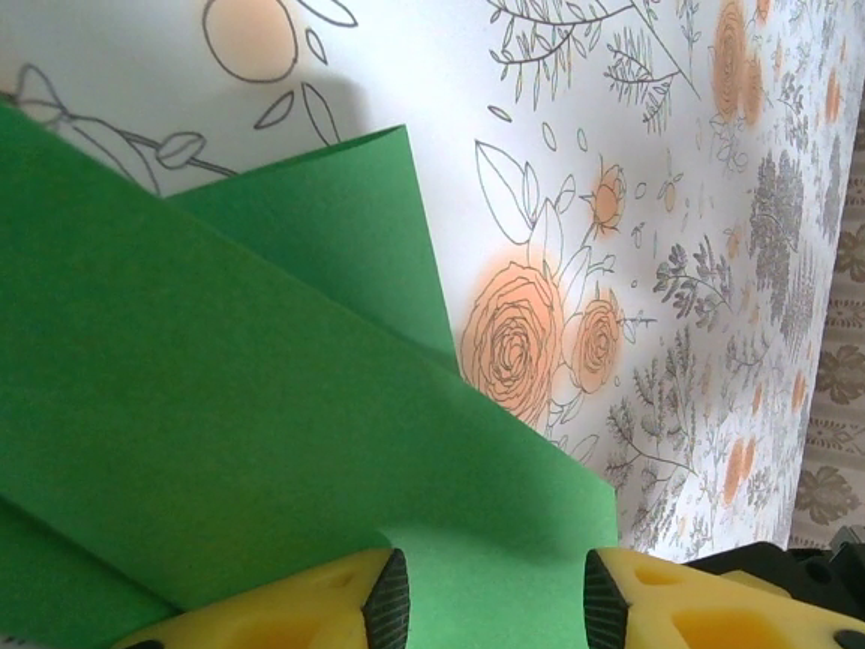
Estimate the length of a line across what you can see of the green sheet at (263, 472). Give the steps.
Real size ~ 4.3 cm
Opposite edges: (192, 605), (351, 310)
Size in the image = sqrt((351 - 192)**2 + (605 - 310)**2) = 335 px
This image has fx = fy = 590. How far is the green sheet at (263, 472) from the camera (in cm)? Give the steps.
Distance from the camera = focal length * real size / size in the image = 590 * 4.3 / 335 = 7.6 cm
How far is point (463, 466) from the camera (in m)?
0.098
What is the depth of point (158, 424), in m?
0.069
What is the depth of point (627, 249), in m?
0.170
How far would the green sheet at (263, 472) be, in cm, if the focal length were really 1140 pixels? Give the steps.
Distance from the camera = focal length * real size / size in the image = 1140 * 4.3 / 335 = 14.6 cm
